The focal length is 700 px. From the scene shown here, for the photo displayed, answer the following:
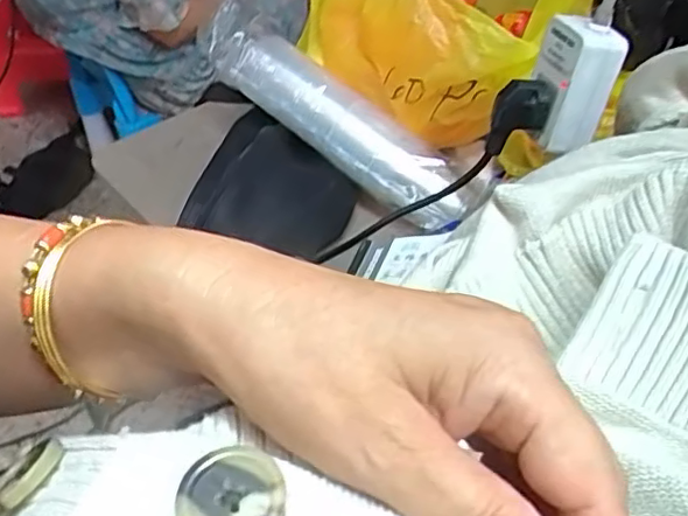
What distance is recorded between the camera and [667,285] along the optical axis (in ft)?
1.019

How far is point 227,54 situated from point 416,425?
2.022ft

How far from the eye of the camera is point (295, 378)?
17.1 cm

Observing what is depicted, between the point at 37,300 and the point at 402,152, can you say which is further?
the point at 402,152

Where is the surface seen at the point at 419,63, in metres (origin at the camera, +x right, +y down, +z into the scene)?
(0.068, -0.176, 0.637)

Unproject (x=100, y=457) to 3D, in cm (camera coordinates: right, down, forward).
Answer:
(-6.9, 5.6, 20.0)

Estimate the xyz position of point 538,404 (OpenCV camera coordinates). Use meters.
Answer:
(0.046, 0.035, 0.168)

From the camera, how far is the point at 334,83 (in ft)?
2.289

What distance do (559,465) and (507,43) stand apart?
488mm

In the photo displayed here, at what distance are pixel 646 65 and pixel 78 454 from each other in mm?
445

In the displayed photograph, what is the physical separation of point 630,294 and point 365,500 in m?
0.193

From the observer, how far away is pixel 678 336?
304mm

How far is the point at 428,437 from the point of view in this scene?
168 mm

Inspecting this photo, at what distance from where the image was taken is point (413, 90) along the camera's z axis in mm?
644

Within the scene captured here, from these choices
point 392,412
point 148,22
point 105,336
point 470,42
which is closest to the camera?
point 392,412

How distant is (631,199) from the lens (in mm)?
365

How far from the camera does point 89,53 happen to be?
48.05 inches

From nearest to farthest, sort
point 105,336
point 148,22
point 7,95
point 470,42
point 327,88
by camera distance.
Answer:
point 105,336 < point 470,42 < point 327,88 < point 148,22 < point 7,95

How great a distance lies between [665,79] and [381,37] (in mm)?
266

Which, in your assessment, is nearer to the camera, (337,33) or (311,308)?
(311,308)

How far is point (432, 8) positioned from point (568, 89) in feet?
0.620

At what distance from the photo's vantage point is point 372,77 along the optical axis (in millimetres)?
676
